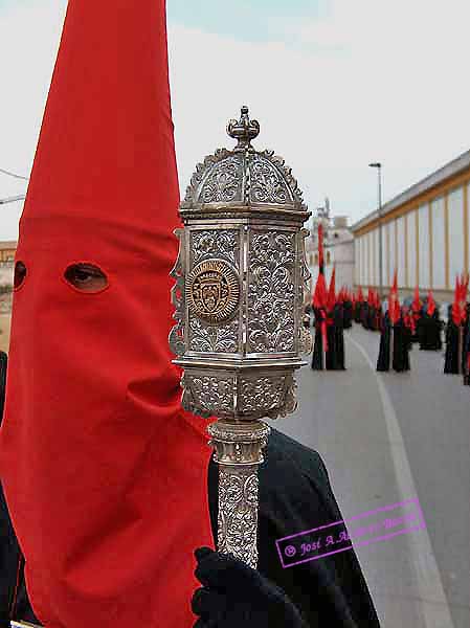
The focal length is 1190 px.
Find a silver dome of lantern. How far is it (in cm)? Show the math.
Location: (243, 176)
Edges: (192, 178), (293, 177)
Size in the image = √((293 − 192)² + (178 − 177)²) = 101 px
Real size ≈ 13.3 cm
Distance from the camera = focal length × real size / size in the image = 1190 × 13.3 / 101 = 156.7 cm
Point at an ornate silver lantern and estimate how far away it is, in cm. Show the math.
Location: (239, 314)
Edges: (239, 556), (245, 107)
Size in the image = √((245 − 239)² + (556 − 107)²) = 449 px
Real size ≈ 58.9 cm
Distance from the camera = focal length × real size / size in the image = 1190 × 58.9 / 449 = 156.1 cm
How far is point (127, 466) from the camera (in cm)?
183.8
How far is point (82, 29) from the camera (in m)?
1.951
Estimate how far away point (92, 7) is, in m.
1.970
